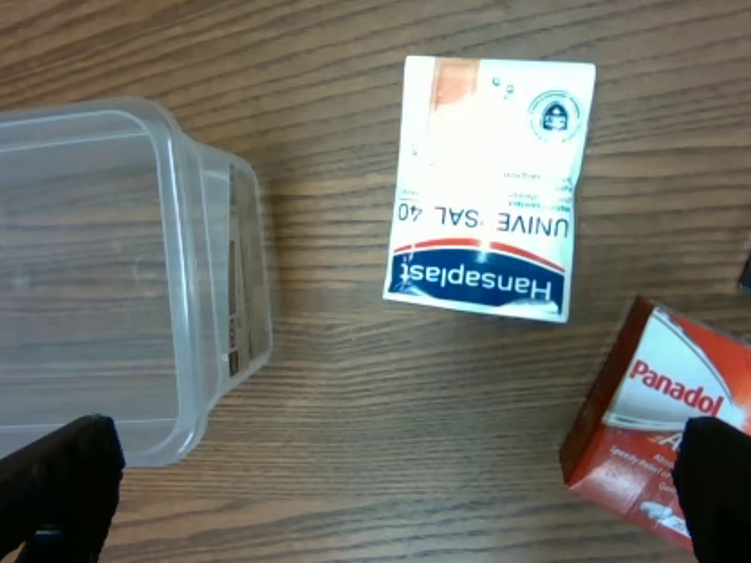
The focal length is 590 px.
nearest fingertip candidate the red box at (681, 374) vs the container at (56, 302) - the red box
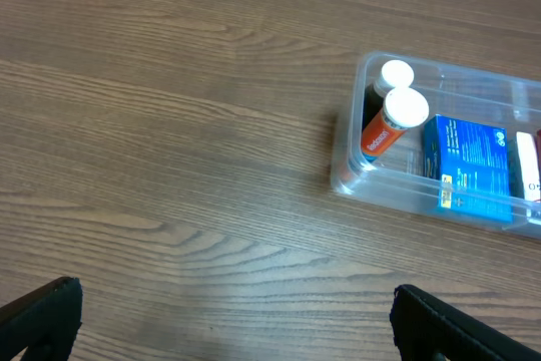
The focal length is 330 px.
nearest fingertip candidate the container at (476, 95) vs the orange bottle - the orange bottle
